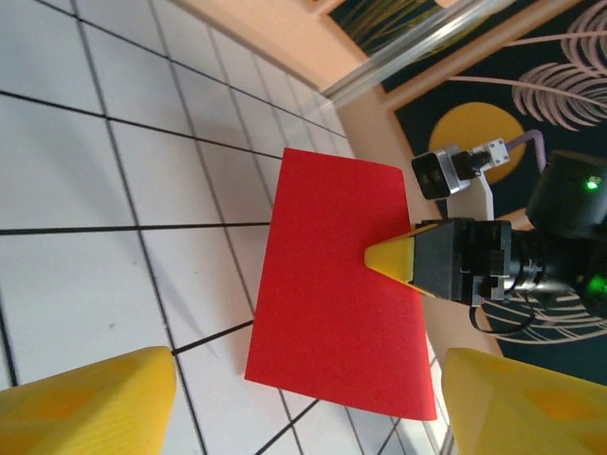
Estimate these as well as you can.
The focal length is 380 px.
Q1. I'm about to grab the red paper. How wide is it, in centimeters? Leave out the unit.
A1. 12.1

Q2. Estimate depth: the red paper. In centimeters, please. Leave out the unit.
A2. 28.2

Q3. What's the end-to-end length of the red paper, in centimeters? Leave out the unit.
A3. 18.6

